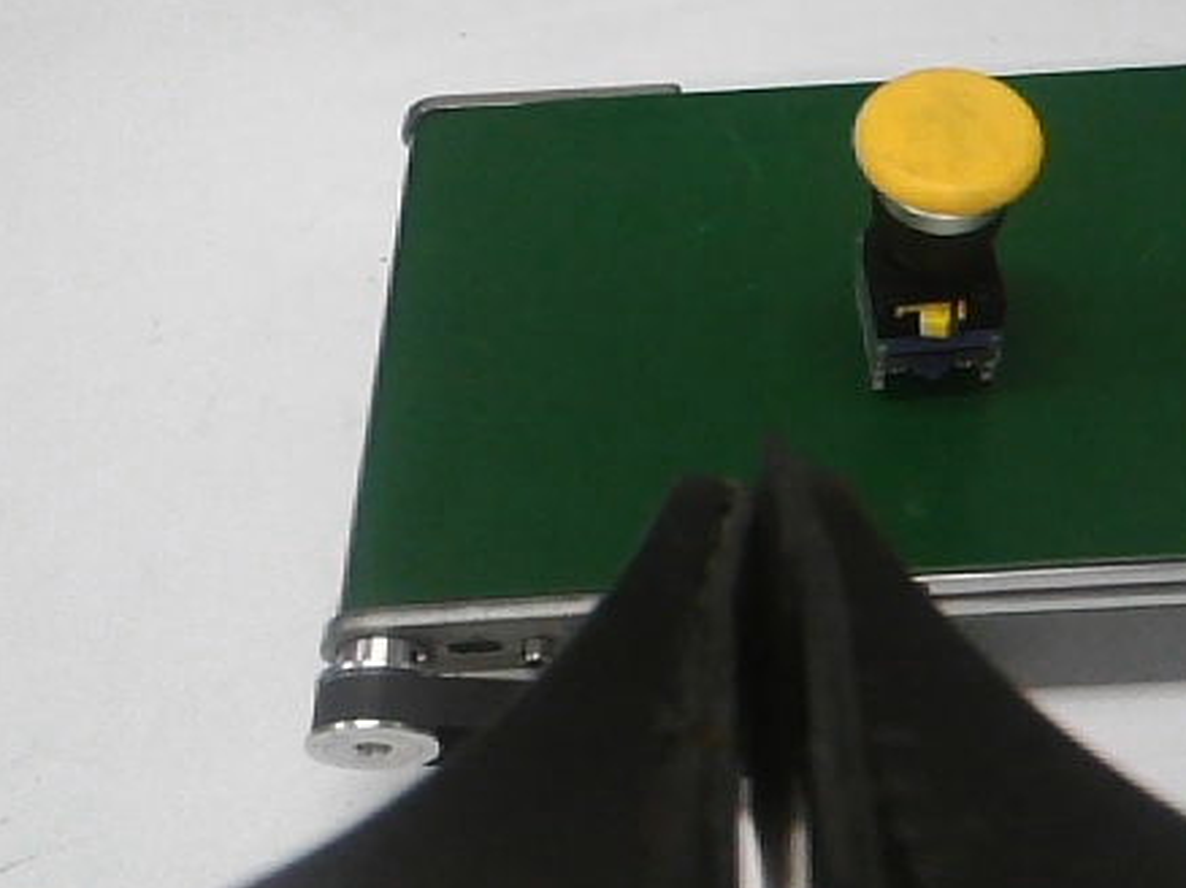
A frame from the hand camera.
The physical width of the yellow button near (x=949, y=139) comes out to 3.7 cm.
The yellow button near (x=949, y=139) is at a depth of 26.1 cm.
